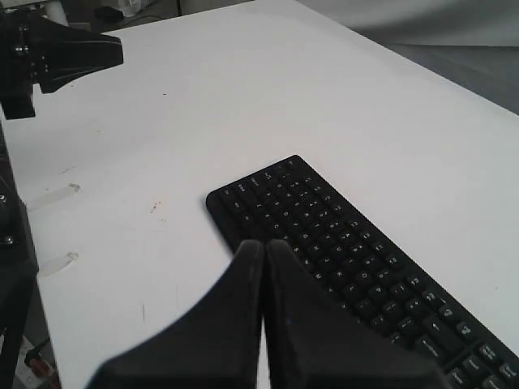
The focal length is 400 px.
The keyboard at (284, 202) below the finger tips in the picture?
no

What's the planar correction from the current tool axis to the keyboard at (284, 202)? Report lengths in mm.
32 right, 115 down

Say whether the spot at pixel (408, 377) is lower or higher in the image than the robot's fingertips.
lower

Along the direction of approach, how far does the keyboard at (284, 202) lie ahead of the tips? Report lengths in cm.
32.6

